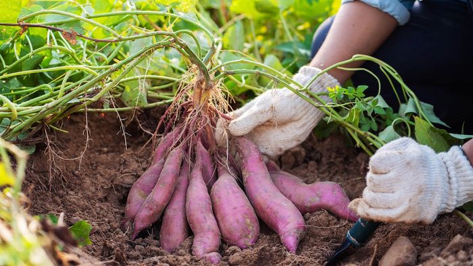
Let me know the depth of the tool handle. Roughly is fine. 38 inches.
Let me know the depth of the white gardening glove at (278,116). Roughly is fine. 43 inches.
Let me know the depth of the surface at (245,161). Roughly is fine. 43 inches.
